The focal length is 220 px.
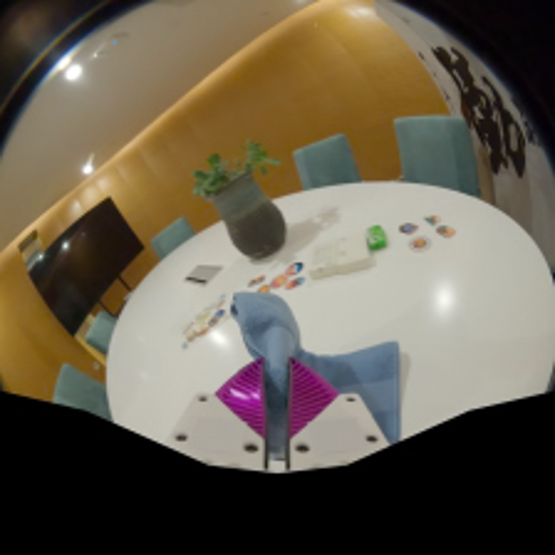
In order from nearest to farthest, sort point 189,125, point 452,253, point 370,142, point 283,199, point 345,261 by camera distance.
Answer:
1. point 452,253
2. point 345,261
3. point 283,199
4. point 370,142
5. point 189,125

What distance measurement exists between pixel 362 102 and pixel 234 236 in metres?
2.26

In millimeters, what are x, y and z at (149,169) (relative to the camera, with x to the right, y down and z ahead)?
(-2161, -1809, 2854)

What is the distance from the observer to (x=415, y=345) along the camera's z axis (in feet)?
0.90

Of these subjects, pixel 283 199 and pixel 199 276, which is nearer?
pixel 199 276

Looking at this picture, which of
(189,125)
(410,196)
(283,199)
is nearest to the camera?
(410,196)

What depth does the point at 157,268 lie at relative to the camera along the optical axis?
6.156 ft

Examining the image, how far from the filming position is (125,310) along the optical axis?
143.6 centimetres

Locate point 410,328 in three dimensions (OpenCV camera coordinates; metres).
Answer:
(0.217, 0.084, 0.301)

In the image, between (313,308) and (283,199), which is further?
(283,199)

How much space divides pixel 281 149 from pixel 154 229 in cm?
251.7

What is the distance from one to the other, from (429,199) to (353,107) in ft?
6.87

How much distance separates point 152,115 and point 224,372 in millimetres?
3856

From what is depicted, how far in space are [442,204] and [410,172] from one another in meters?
0.63

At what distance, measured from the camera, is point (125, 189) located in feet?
9.41

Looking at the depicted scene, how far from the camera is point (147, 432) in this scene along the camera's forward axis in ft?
1.21

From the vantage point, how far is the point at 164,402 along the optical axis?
0.44 m

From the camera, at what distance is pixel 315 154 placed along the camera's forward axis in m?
1.38

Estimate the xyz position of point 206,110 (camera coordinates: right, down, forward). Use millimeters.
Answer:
(-1057, -2484, 2371)

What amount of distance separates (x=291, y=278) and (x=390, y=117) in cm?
228.1

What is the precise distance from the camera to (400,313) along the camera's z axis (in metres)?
0.33

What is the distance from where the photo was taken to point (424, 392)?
0.21m

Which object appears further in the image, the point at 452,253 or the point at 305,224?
the point at 305,224
